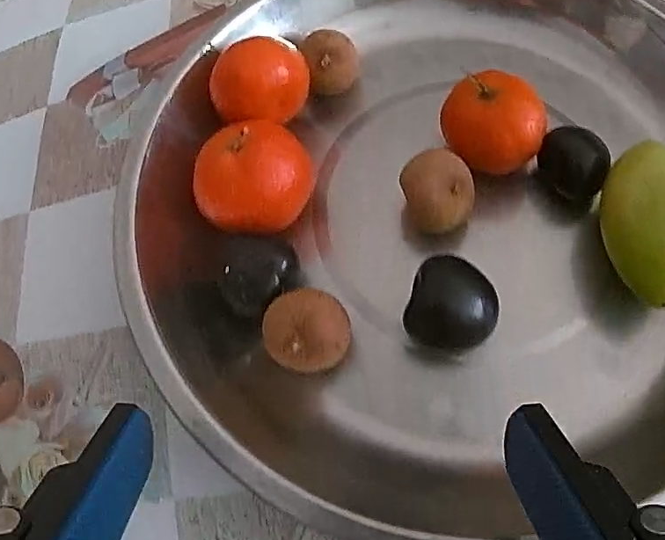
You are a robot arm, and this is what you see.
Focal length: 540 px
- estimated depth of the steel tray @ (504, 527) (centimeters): 12
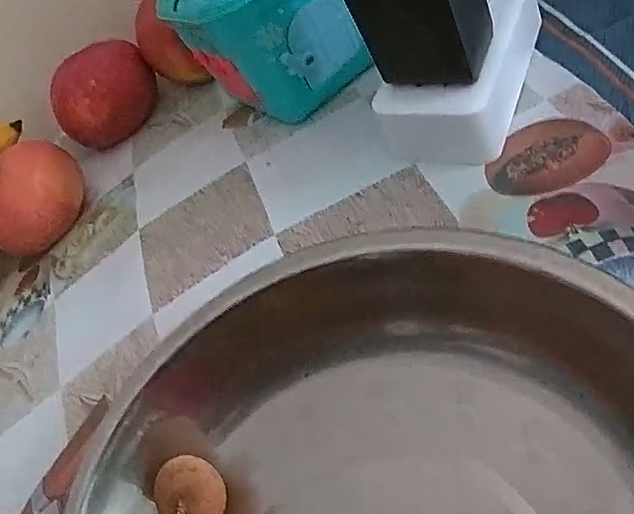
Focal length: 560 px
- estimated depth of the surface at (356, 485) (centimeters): 17
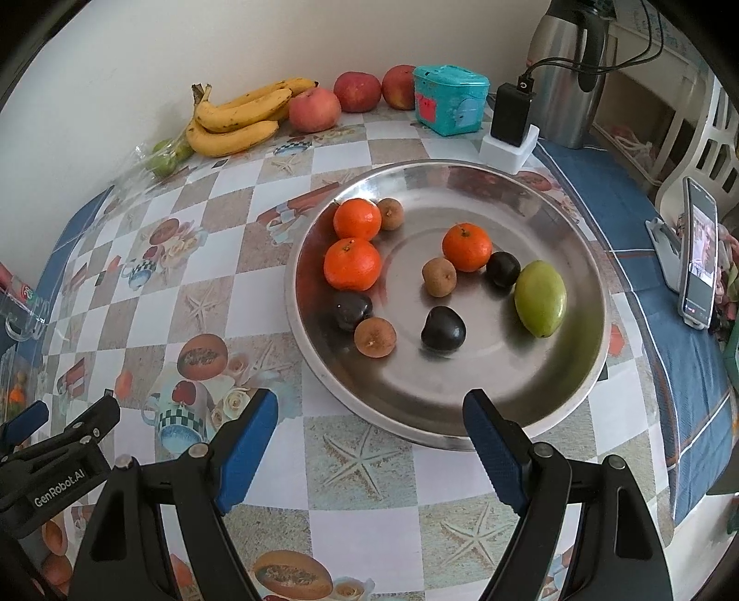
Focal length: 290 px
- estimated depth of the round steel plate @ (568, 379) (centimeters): 14
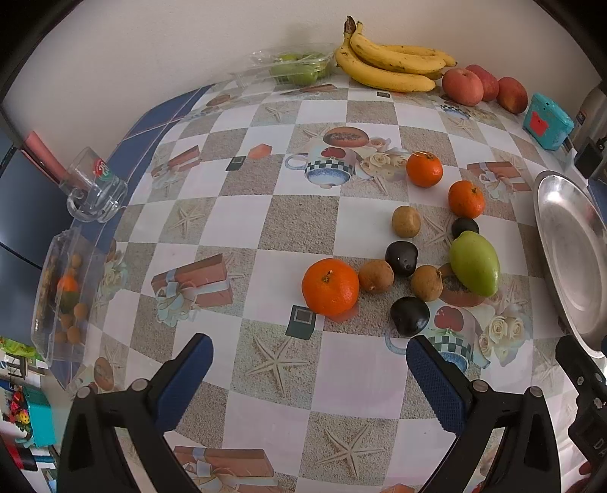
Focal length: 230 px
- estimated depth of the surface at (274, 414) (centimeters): 15
